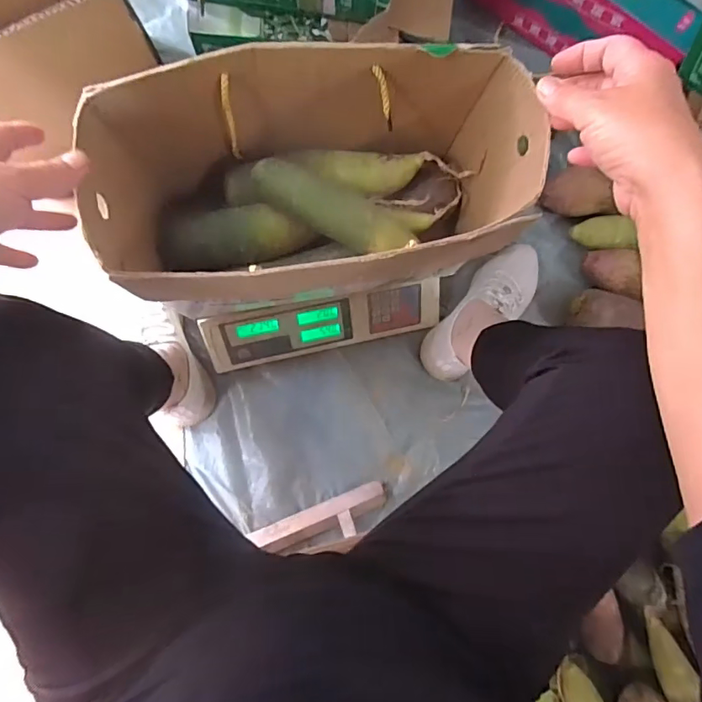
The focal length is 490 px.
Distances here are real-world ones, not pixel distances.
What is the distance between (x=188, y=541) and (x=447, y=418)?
0.444 m

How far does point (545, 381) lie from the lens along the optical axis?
0.393 meters

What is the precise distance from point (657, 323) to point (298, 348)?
0.509 meters

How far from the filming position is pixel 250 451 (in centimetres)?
73.7

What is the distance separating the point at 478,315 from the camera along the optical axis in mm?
642

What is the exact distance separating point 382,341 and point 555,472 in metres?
0.398

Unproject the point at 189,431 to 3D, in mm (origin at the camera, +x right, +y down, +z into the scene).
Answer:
(-235, 117, 735)

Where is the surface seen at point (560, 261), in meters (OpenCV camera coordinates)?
(0.340, -0.147, 0.785)

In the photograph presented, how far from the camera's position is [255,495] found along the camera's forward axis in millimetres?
734

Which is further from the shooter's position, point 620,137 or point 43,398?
point 43,398

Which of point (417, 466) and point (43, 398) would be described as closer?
point (43, 398)

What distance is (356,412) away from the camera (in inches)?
29.84

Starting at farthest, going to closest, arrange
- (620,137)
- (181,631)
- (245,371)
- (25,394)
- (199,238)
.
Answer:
(245,371) → (199,238) → (181,631) → (25,394) → (620,137)

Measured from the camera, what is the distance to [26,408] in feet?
1.041

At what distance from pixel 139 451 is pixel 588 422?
344 mm

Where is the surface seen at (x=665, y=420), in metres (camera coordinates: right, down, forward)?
(0.182, 0.040, 0.282)

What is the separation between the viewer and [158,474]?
395 mm

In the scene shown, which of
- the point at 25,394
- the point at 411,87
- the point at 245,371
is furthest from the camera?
the point at 245,371

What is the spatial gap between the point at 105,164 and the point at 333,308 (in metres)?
0.346

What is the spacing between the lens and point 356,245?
50.3 centimetres

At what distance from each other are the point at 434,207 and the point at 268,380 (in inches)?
13.82

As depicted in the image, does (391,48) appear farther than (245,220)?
No

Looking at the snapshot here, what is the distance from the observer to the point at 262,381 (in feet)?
2.422
